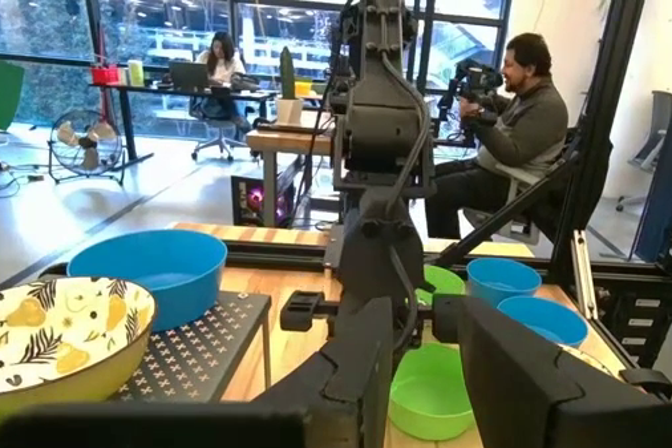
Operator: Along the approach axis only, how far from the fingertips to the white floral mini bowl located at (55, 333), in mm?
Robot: Close to 161mm.
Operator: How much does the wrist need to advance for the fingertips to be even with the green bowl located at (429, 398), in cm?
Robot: Roughly 30.4cm.
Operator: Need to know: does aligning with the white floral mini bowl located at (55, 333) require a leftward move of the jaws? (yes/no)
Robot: yes
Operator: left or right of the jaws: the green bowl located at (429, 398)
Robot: right
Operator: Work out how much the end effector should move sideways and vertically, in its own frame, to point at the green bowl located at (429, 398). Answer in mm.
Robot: It's 35mm right and 277mm down.
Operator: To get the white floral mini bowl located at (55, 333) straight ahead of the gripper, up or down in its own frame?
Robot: Move the gripper down.
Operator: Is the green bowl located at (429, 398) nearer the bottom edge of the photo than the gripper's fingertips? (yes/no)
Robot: Yes.
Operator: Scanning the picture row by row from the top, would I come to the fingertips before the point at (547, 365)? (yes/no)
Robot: Yes.
